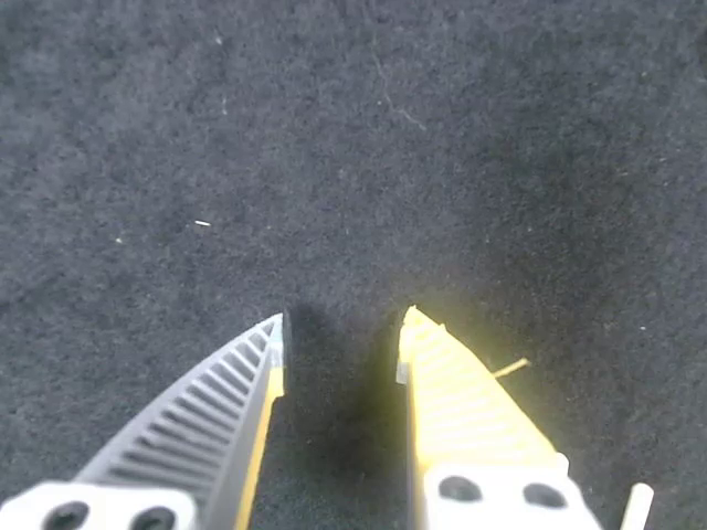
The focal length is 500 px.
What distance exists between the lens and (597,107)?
0.120 meters

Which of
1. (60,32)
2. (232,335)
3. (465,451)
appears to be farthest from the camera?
(232,335)

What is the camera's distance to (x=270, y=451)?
0.438ft

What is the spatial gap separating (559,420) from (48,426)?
13.5 cm

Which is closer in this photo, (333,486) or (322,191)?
(322,191)

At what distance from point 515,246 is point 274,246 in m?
0.060

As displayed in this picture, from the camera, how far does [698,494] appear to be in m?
0.154

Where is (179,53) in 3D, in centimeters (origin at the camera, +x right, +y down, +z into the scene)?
(-3.4, -4.3, 10.6)

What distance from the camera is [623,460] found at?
148mm

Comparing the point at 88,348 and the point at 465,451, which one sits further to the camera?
the point at 88,348

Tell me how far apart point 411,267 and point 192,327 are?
0.182 ft

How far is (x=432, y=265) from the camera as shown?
12.5 centimetres

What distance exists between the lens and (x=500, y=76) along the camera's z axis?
4.53 inches

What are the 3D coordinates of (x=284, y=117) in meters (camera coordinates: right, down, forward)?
(-0.013, -0.031, 0.111)

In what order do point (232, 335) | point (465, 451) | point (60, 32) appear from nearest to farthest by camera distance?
point (465, 451) < point (60, 32) < point (232, 335)

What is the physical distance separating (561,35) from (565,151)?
0.086 feet

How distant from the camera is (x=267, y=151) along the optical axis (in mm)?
113

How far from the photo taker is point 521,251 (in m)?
0.127

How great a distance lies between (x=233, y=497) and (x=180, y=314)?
0.053 meters

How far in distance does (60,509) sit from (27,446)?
0.074 metres

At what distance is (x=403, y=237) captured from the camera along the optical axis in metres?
0.122

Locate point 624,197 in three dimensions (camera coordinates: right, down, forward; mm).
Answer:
(71, -16, 127)
